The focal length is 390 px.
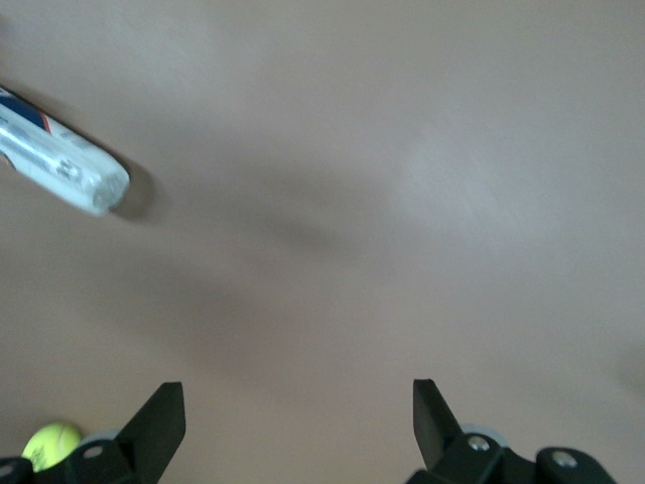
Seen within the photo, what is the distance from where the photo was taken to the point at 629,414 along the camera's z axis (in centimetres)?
46.1

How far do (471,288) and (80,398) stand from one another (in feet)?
1.889

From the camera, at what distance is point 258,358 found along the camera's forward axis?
520 millimetres

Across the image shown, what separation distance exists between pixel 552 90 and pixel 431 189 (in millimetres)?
162

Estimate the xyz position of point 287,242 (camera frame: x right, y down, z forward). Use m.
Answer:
(-0.046, -0.001, 0.487)

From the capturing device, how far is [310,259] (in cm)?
48.6

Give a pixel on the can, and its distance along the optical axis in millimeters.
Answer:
(60, 162), 447 millimeters

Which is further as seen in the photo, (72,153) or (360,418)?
(360,418)

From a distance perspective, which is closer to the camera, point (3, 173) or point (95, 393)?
point (3, 173)

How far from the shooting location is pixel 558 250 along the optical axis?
44.2 cm

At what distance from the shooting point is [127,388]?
0.558 meters

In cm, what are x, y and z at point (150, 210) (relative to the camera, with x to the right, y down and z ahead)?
(-22.7, -4.4, 50.6)

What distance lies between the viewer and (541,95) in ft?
1.371

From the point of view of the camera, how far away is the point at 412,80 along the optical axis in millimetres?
434

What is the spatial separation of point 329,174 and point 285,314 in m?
0.185

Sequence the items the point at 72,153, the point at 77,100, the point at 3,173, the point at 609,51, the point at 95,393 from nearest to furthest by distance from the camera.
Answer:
the point at 609,51
the point at 72,153
the point at 77,100
the point at 3,173
the point at 95,393

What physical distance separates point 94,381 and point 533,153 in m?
0.657

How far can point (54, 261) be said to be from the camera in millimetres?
540
